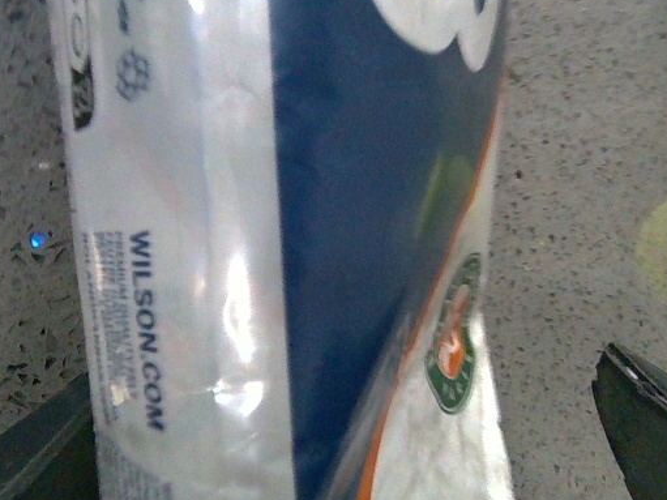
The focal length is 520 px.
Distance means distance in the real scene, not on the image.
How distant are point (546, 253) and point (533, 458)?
68 millimetres

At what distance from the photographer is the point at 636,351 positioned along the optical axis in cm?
19.8

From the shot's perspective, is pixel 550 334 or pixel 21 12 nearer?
pixel 21 12

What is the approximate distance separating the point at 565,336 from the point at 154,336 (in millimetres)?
156

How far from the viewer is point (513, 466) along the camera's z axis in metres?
0.17

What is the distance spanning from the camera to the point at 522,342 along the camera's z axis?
0.17m

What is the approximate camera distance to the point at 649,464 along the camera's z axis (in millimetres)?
87

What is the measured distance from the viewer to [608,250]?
18.8 cm

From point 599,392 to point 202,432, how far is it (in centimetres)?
7.9

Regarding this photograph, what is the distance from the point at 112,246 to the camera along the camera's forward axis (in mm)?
61

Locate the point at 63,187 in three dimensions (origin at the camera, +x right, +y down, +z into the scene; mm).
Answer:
(-54, -12, 101)

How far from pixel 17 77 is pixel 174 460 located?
0.08 meters

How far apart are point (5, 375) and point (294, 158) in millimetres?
79

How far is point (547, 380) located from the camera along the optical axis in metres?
0.17

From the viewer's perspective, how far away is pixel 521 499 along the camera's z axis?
6.76 inches

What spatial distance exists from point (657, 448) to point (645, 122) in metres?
0.15

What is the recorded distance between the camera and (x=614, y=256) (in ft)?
0.62

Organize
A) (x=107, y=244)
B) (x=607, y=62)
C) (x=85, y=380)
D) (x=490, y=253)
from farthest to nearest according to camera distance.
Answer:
(x=607, y=62)
(x=490, y=253)
(x=85, y=380)
(x=107, y=244)

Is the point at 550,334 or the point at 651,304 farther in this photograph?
the point at 651,304

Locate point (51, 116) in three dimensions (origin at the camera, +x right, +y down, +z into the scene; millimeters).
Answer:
(-55, -26, 100)

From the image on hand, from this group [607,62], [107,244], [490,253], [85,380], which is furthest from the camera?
[607,62]

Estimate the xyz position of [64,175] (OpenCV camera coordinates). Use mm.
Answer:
(-53, -15, 101)

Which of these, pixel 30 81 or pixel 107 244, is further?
pixel 30 81
